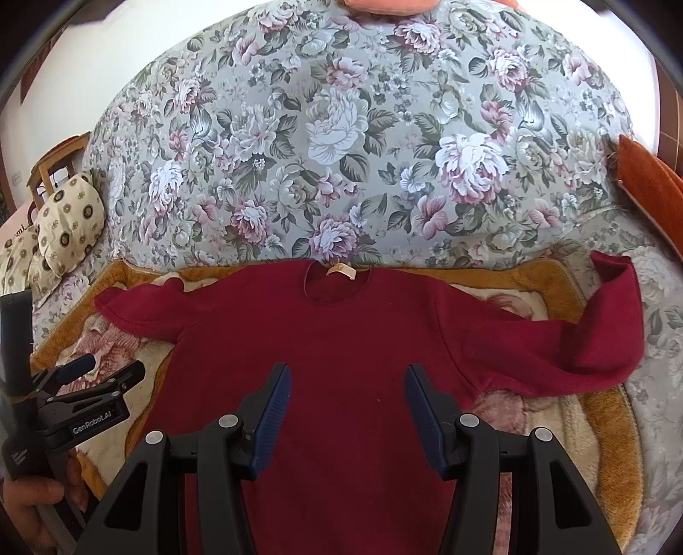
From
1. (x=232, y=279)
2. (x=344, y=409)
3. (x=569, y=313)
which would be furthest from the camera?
(x=232, y=279)

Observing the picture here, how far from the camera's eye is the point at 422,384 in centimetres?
9.6

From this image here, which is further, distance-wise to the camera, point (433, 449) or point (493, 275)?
point (493, 275)

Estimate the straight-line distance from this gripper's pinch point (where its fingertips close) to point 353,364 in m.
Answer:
0.144

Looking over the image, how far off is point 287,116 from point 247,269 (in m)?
0.277

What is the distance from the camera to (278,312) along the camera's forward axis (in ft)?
1.149

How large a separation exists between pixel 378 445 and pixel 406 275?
0.250 m

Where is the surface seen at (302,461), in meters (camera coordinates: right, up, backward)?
(-0.035, -0.135, -0.192)

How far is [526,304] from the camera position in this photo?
0.306 metres

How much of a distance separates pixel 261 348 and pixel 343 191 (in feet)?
0.856

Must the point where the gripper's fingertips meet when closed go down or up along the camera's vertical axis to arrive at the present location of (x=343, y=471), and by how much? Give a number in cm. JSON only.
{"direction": "down", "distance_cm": 10.4}

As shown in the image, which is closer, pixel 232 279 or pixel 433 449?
pixel 433 449

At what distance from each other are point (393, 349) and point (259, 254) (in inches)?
12.04

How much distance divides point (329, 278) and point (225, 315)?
165 millimetres

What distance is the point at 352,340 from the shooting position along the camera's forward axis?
0.297 meters

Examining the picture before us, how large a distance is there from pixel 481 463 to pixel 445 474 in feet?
0.043

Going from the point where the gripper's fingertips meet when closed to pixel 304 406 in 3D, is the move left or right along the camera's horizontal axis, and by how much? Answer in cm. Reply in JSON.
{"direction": "left", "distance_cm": 3.9}

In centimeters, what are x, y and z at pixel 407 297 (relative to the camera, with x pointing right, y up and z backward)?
(8.4, 0.7, -34.2)

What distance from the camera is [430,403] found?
8.5cm

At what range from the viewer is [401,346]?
280 millimetres

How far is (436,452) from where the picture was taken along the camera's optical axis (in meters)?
0.069

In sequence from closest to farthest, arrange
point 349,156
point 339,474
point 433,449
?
point 433,449
point 339,474
point 349,156

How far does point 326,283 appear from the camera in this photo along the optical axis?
395mm

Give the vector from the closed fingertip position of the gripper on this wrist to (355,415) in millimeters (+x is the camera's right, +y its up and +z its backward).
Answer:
(10, -67, -97)

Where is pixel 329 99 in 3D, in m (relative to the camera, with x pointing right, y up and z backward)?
(-0.023, 0.331, -0.336)

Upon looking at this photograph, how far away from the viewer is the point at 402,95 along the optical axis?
31.3 cm

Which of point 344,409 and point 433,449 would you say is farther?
point 344,409
